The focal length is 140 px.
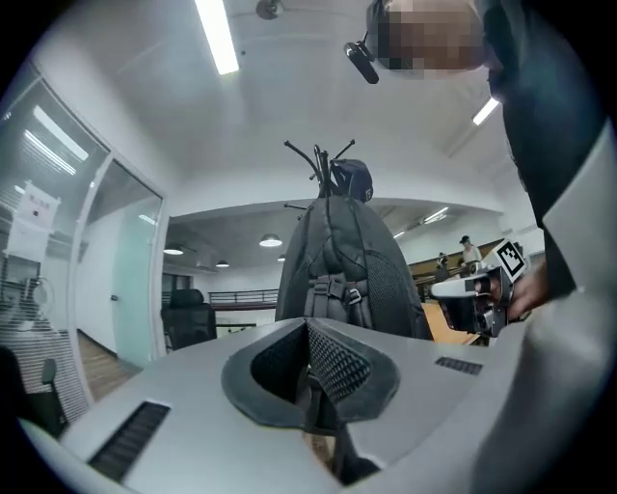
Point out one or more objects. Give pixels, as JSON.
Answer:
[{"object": "coat rack", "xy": [319, 159]}]

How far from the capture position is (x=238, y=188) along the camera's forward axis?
1.818m

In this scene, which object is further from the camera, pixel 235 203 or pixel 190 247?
pixel 190 247

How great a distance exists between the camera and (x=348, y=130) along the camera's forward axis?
6.977ft

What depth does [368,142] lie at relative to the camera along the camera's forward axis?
2.182 m

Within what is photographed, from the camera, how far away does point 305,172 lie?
1973mm

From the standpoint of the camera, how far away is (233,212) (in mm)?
1857

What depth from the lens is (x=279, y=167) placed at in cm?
195.8

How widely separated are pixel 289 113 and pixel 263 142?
0.648 meters

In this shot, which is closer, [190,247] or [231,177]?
[231,177]

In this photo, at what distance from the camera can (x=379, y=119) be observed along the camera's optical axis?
1962 mm

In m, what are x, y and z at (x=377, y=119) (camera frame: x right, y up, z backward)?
(1.298, 2.304, -1.966)

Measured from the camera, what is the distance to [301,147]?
80.39 inches

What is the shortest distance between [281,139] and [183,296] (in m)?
2.497

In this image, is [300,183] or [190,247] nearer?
[300,183]

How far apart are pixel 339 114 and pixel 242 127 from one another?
1.619 m

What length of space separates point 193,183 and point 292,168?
151.6 cm

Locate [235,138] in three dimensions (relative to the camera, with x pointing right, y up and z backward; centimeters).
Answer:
(-111.4, 172.4, -187.2)
